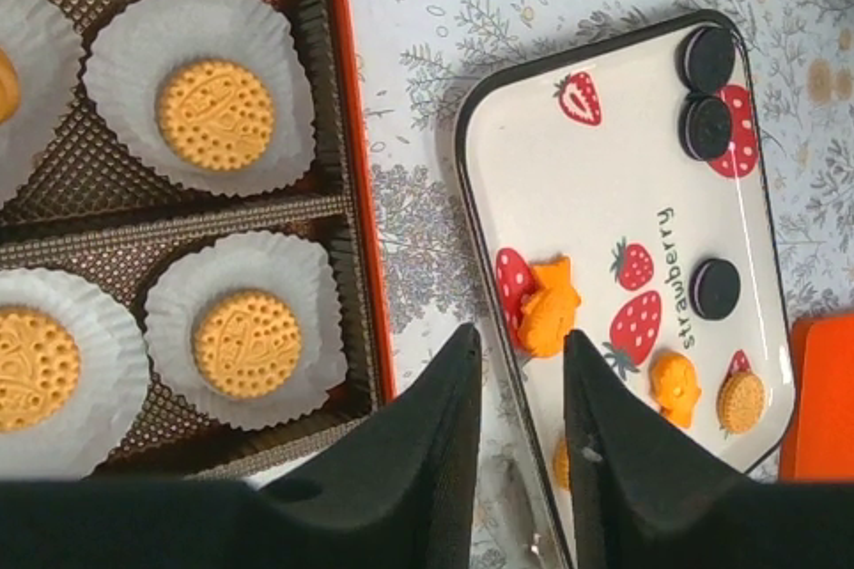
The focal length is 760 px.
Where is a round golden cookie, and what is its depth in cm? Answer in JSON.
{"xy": [2, 364], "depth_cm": 28.4}
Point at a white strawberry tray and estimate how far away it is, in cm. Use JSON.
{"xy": [590, 192], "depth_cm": 49.0}
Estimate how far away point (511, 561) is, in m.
0.477
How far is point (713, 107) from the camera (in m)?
0.541
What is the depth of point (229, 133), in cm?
33.0
